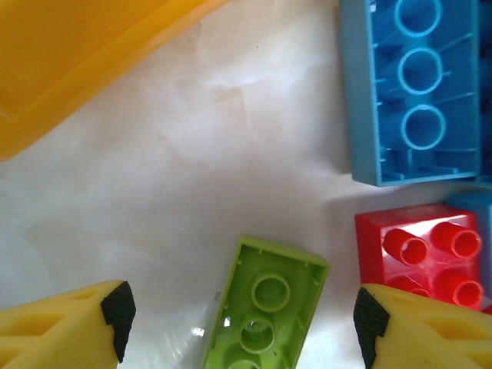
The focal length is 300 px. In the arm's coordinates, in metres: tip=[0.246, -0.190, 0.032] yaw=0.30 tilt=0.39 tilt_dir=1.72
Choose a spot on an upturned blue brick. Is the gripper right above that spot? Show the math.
Upturned blue brick: at (415, 84)
Where the gripper would land: (241, 281)
Error right in the image ≈ 0.052 m
Error up in the image ≈ 0.066 m
Image right, in the arm's axes = (cos(yaw), sin(yaw)) = (cos(0.30), sin(0.30)) = (0.955, 0.296)
Image up, in the arm's axes = (-sin(yaw), cos(yaw)) = (-0.296, 0.955)
Move = error right · image right + error up · image up = 0.052 · (0.955, 0.296) + 0.066 · (-0.296, 0.955) = (0.030, 0.078) m
Target = tip + move = (0.246, -0.190) + (0.030, 0.078) = (0.276, -0.112) m
Length of the move = √(0.030² + 0.078²) = 0.084 m
Lined up (within 0.02 m)? 0.084 ≥ 0.02, so no
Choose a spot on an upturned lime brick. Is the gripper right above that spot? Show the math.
Upturned lime brick: at (265, 304)
Where the gripper would land: (241, 281)
Error right in the image ≈ 0.008 m
Error up in the image ≈ -0.007 m
Image right, in the arm's axes = (cos(yaw), sin(yaw)) = (cos(0.30), sin(0.30)) = (0.955, 0.296)
Image up, in the arm's axes = (-sin(yaw), cos(yaw)) = (-0.296, 0.955)
Move = error right · image right + error up · image up = 0.008 · (0.955, 0.296) + (-0.007) · (-0.296, 0.955) = (0.010, -0.004) m
Target = tip + move = (0.246, -0.190) + (0.010, -0.004) = (0.256, -0.194) m
Length of the move = √(0.010² + (-0.004)²) = 0.011 m
Lined up (within 0.02 m)? 0.011 < 0.02, so yes
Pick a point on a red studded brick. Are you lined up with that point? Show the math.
Red studded brick: at (421, 250)
Where the gripper would land: (241, 281)
Error right in the image ≈ 0.055 m
Error up in the image ≈ 0.015 m
Image right, in the arm's axes = (cos(yaw), sin(yaw)) = (cos(0.30), sin(0.30)) = (0.955, 0.296)
Image up, in the arm's axes = (-sin(yaw), cos(yaw)) = (-0.296, 0.955)
Move = error right · image right + error up · image up = 0.055 · (0.955, 0.296) + 0.015 · (-0.296, 0.955) = (0.048, 0.031) m
Target = tip + move = (0.246, -0.190) + (0.048, 0.031) = (0.294, -0.159) m
Length of the move = √(0.048² + 0.031²) = 0.057 m
Lined up (within 0.02 m)? 0.057 ≥ 0.02, so no
